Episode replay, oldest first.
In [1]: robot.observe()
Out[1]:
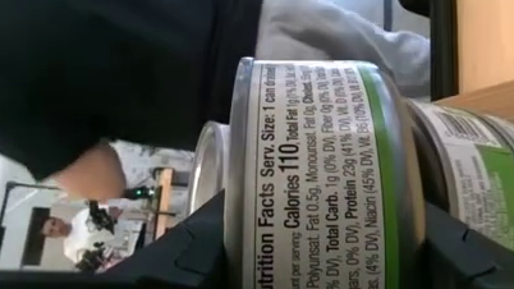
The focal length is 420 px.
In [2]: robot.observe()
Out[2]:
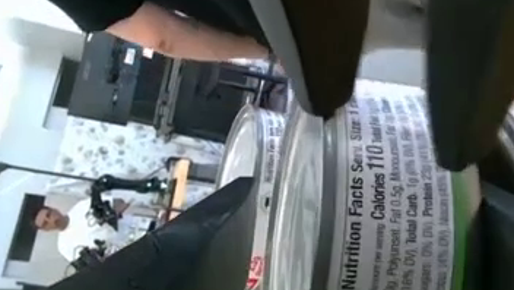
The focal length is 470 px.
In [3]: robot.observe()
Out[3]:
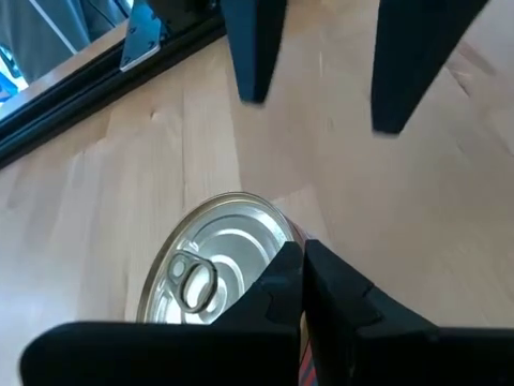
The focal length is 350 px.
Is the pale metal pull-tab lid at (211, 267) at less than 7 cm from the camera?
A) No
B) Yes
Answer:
A
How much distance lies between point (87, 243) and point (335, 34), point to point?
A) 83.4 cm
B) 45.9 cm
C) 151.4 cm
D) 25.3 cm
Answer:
D
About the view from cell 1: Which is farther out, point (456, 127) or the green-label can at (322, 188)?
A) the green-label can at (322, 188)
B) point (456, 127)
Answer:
B
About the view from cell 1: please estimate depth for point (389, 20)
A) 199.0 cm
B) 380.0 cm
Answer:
A
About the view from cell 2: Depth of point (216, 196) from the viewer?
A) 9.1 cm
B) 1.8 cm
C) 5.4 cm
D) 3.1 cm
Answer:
A
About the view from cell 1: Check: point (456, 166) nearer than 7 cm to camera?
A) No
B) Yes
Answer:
A
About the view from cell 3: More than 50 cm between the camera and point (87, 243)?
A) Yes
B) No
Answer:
B
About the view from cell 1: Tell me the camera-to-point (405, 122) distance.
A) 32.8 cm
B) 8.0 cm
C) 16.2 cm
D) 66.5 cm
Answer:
B
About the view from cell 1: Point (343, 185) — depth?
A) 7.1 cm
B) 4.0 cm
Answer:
A
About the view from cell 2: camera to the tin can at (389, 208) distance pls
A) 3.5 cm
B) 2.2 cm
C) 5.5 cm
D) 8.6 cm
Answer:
D
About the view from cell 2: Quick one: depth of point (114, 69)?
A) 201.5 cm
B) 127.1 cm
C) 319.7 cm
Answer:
C
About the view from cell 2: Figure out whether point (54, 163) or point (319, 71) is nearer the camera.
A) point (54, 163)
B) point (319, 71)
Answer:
B
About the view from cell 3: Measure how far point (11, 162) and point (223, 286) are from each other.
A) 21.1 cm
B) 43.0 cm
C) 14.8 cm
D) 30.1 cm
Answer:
B
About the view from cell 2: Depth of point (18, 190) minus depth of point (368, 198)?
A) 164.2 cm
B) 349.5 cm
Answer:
B
